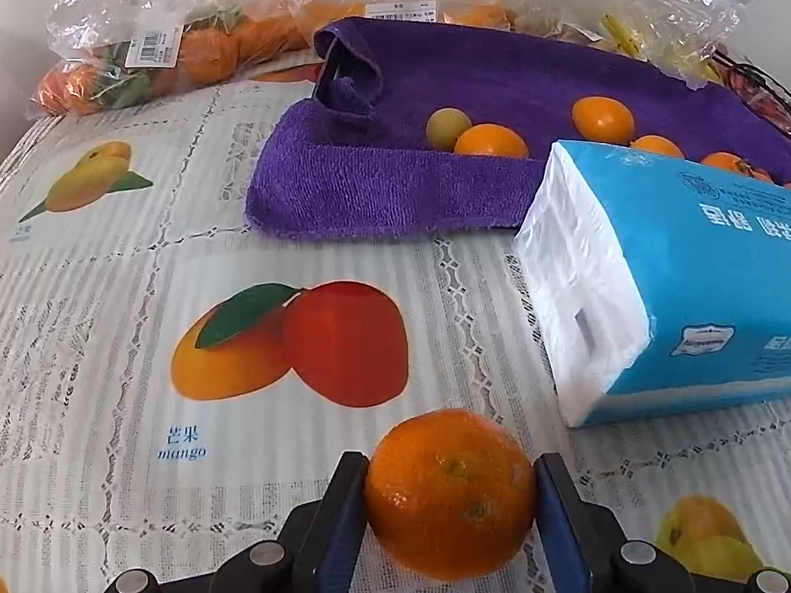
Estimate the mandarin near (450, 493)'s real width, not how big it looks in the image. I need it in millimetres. roughly 39 millimetres
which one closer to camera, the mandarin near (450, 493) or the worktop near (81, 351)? the mandarin
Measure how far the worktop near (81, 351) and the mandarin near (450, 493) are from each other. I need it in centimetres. roughly 14.5 centimetres
